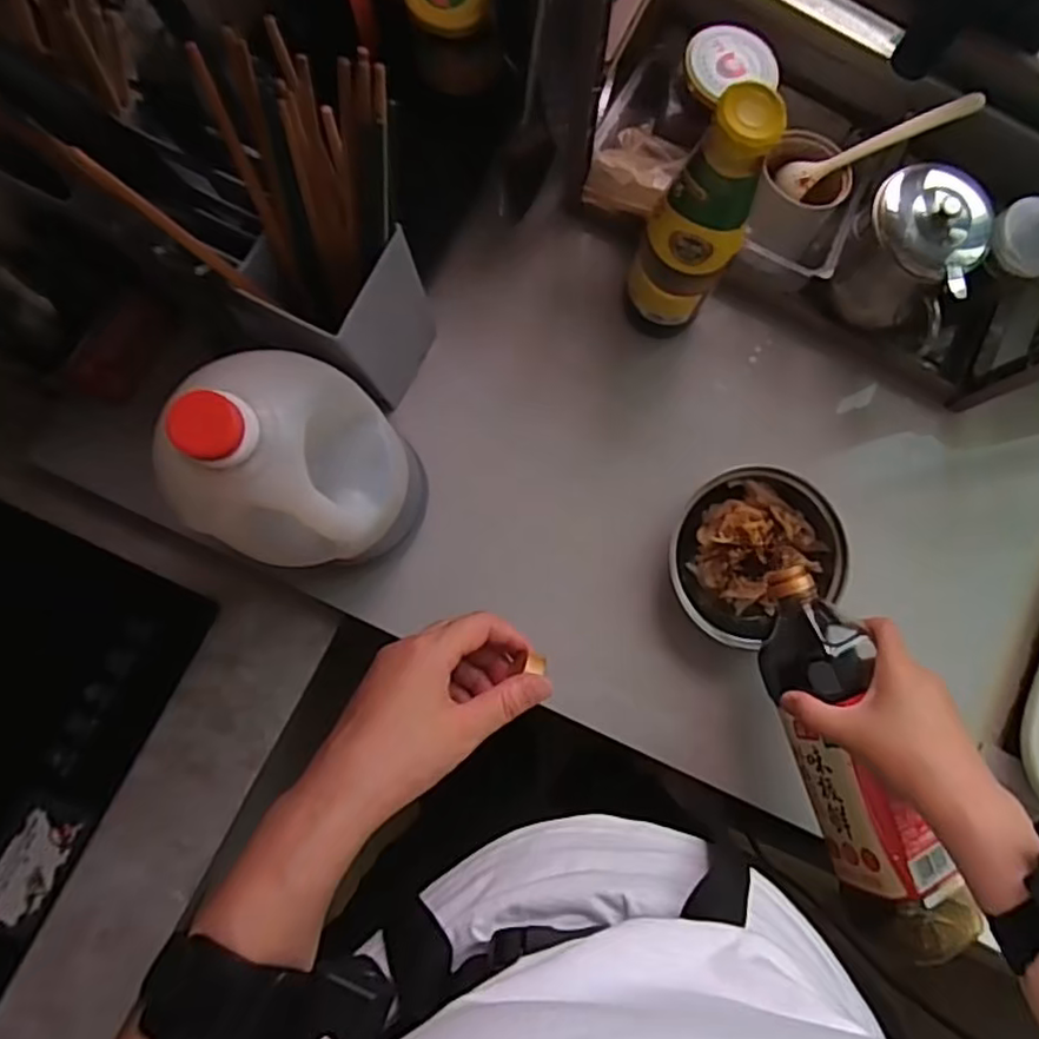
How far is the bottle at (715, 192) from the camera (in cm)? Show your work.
Edges: (778, 92), (640, 323)
Physical span across the line of sight ≈ 18.7 cm
Span in pixels = √((778 − 640)² + (323 − 92)²) = 269 px
Focal length ≈ 730 px
Depth = focal length × physical span / span in pixels = 730 × 18.7 / 269 = 50.7 cm
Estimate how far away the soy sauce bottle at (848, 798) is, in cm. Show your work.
Edges: (778, 570), (936, 966)
Physical span across the line of sight ≈ 29.5 cm
Span in pixels = √((936 − 778)² + (966 − 570)²) = 426 px
Depth = focal length × physical span / span in pixels = 730 × 29.5 / 426 = 50.6 cm
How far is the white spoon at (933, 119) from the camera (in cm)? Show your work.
Edges: (781, 188), (978, 93)
Physical span across the line of sight ≈ 16.9 cm
Span in pixels = √((978 − 781)² + (188 − 93)²) = 219 px
Depth = focal length × physical span / span in pixels = 730 × 16.9 / 219 = 56.3 cm
